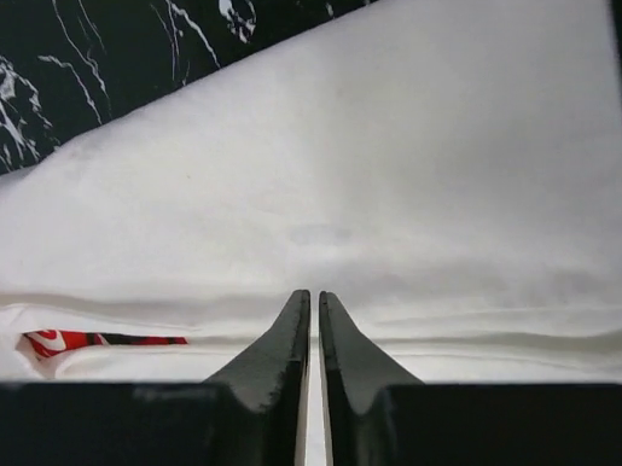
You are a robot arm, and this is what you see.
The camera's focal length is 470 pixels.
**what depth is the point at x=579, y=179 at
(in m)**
0.151 m

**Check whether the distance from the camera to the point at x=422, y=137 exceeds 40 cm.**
No

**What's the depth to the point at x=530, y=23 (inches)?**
5.5 in

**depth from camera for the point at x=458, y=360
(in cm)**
19.3 cm

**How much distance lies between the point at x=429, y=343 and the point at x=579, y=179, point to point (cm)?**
8.7 cm

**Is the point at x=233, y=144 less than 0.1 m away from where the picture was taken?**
No

